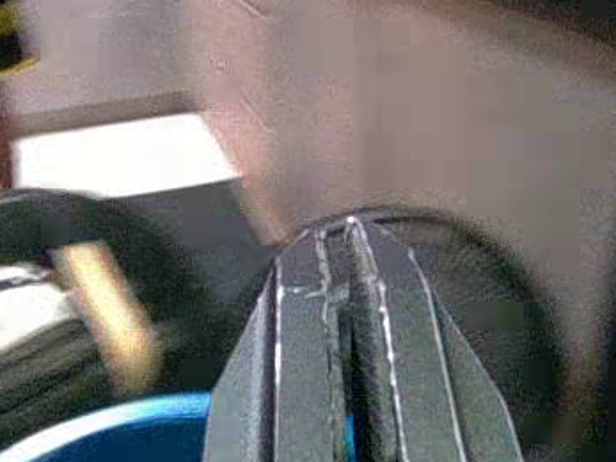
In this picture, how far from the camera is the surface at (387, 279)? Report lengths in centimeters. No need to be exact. 9 centimeters
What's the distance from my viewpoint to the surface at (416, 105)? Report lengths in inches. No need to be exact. 35 inches
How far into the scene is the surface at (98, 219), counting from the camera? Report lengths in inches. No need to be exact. 18 inches
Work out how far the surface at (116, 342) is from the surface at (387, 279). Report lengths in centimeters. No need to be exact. 35 centimeters
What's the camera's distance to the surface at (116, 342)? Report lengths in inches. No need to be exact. 16 inches
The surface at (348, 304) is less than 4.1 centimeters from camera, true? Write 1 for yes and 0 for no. 0
